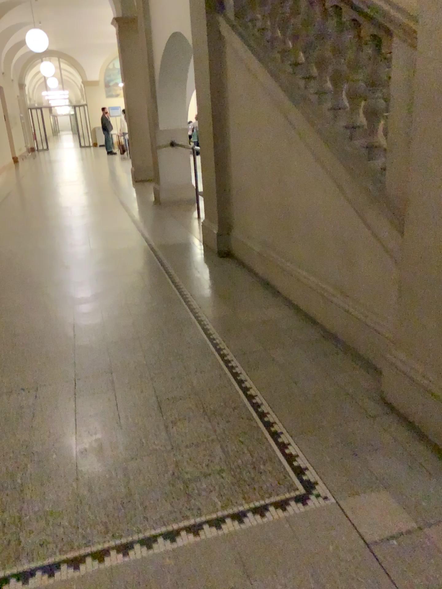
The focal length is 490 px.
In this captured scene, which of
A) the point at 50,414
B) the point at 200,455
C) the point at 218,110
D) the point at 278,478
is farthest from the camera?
the point at 218,110

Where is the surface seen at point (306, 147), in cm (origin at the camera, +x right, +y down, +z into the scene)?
(53, -87, 301)

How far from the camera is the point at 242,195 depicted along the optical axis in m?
4.43

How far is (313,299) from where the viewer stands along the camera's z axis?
324 centimetres

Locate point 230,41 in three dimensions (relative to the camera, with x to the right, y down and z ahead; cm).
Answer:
(9, -206, 408)

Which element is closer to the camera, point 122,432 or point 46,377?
point 122,432

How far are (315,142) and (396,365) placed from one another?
1.40 metres

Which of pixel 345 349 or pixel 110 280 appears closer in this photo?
pixel 345 349

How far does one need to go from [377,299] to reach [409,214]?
2.00 feet

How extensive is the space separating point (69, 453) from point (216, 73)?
149 inches

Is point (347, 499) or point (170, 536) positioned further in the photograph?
point (347, 499)

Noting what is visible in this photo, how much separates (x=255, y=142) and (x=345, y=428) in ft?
8.11

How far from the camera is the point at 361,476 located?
188 centimetres

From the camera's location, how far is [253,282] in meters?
4.13

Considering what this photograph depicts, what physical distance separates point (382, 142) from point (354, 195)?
0.30 m

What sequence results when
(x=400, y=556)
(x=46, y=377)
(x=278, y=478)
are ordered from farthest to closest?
(x=46, y=377) → (x=278, y=478) → (x=400, y=556)

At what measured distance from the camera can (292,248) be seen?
3.47 m

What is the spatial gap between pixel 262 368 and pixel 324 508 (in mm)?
1058

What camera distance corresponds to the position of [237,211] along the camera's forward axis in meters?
4.62

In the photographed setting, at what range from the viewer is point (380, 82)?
2.42 m

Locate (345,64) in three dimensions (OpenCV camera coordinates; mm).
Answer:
(701, -1251, 2725)

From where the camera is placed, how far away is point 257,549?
159cm

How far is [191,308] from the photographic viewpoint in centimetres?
366
